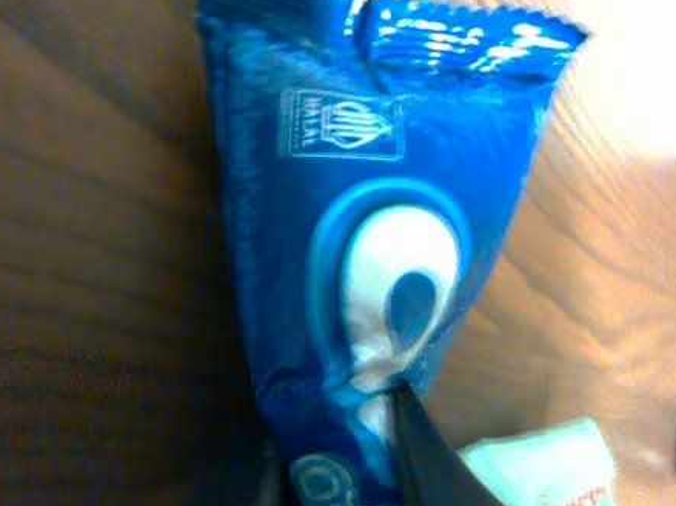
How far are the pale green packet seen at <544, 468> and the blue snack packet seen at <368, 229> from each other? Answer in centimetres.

12.0

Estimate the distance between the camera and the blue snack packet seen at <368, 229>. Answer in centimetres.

7.1

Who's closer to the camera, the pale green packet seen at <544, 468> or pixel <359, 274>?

pixel <359, 274>

